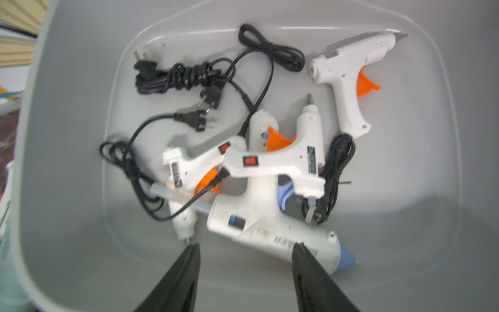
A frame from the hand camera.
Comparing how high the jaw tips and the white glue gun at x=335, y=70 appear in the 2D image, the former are lower.
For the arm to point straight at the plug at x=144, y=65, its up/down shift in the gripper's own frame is 81 mm up.
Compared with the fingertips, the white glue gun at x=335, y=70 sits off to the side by 110 mm right.
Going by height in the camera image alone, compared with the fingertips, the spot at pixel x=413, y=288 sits lower.
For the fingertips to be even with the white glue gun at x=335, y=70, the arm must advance 175 mm.
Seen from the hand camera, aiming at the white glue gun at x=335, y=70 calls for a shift up.
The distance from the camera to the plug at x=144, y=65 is 234 mm.
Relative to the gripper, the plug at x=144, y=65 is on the left.
